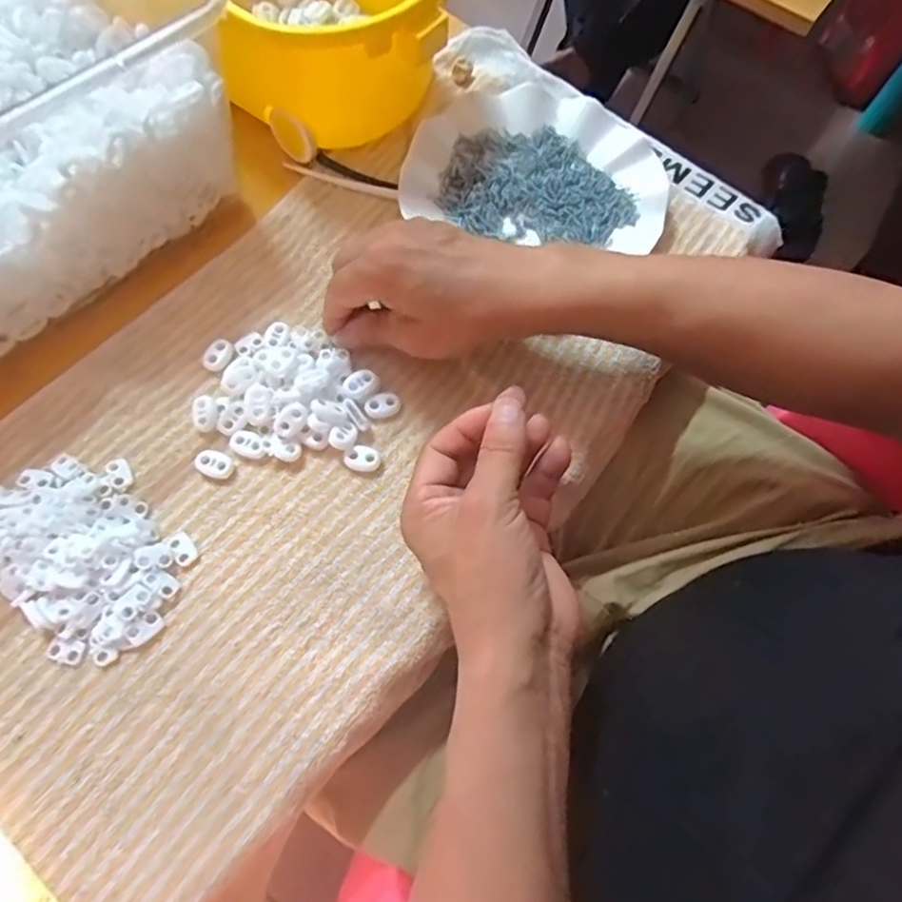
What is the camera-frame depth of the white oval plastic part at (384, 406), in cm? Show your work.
Edges: (363, 406), (401, 406)
True span across the view: about 2.3 cm
Span in pixels = 401 - 363 = 38 px
Focal length: about 600 px
Depth = focal length * true span / span in pixels = 600 * 2.3 / 38 = 36.3 cm
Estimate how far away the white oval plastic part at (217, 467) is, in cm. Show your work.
Edges: (193, 465), (235, 465)
True span across the view: about 2.5 cm
Span in pixels = 235 - 193 = 42 px
Depth = focal length * true span / span in pixels = 600 * 2.5 / 42 = 35.7 cm
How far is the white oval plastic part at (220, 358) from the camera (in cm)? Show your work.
Edges: (229, 341), (206, 369)
True span across the view: about 2.3 cm
Span in pixels = sqrt((229 - 206)^2 + (369 - 341)^2) = 36 px
Depth = focal length * true span / span in pixels = 600 * 2.3 / 36 = 38.3 cm
